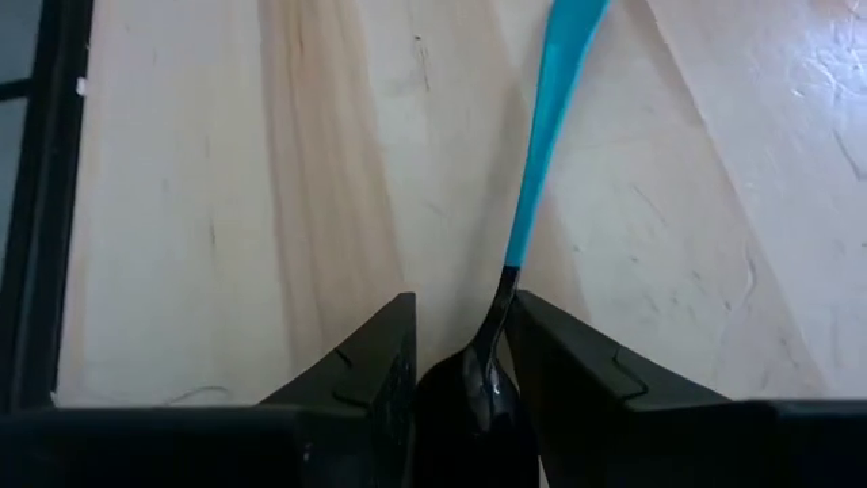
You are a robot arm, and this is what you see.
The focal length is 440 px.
How much higher or lower than the tool line is the teal handle located at (552,103), as seen by the wrist camera? I need it in centimetres. 5.0 centimeters up
If you want to line up with the teal handle located at (552,103), is it a left or a right move? right
Measured only along the gripper's pointing direction, how far away from the fingertips is the teal handle located at (552,103)? I need it in centimetres. about 2.7 centimeters
What's the distance to the blue-handled spoon located at (477,452) from the camera position? I need it in centimetres. about 9.4 centimeters
